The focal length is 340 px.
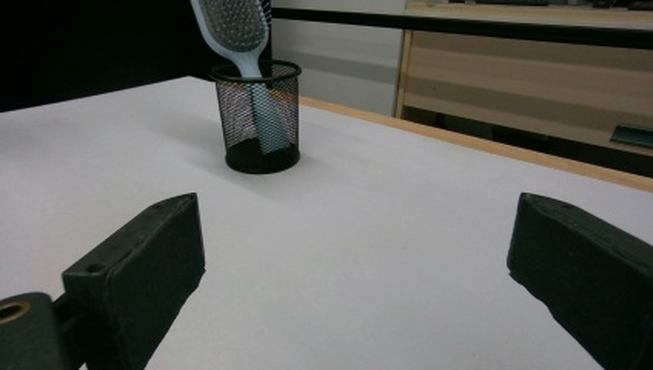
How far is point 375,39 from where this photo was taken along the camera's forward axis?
4.845 ft

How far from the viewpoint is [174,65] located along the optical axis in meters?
1.218

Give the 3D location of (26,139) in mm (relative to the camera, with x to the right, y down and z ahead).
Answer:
(-366, -55, 406)

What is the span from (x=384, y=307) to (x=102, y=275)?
0.176 metres

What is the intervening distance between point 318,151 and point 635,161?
6.332 ft

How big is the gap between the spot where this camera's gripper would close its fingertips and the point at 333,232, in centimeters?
15.8

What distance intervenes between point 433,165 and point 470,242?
0.434 feet

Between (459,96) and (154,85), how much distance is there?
1.196m

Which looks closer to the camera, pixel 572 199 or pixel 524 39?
pixel 572 199

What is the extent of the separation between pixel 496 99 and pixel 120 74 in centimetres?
136.1

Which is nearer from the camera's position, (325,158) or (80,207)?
(80,207)

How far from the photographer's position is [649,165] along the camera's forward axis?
1582 mm

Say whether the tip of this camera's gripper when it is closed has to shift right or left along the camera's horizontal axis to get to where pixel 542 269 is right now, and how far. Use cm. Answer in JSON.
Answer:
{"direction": "right", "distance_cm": 4.5}

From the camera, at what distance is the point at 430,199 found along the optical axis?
312 mm

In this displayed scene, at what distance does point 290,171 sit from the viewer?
352 mm

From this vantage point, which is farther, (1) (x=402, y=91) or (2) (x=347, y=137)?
(1) (x=402, y=91)

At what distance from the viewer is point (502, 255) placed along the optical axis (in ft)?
0.810

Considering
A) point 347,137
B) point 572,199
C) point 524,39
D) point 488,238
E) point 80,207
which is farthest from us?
point 524,39

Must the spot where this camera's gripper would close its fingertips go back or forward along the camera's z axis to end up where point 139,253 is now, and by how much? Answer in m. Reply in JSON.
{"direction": "back", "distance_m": 0.049}

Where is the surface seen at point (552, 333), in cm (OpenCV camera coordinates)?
(13.0, 8.5, 19.0)

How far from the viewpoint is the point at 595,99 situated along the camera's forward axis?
1.145 meters

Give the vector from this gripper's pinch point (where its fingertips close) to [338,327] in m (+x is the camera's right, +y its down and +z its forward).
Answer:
(-0.002, 0.075, 0.079)

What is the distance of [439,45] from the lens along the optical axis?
136.8 cm

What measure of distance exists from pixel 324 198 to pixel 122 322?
25.4 cm

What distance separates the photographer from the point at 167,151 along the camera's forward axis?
38.9 cm

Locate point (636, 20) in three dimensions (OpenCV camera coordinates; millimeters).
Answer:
(938, -494, 1008)

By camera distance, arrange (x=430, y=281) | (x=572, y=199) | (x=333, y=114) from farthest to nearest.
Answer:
(x=333, y=114) → (x=572, y=199) → (x=430, y=281)
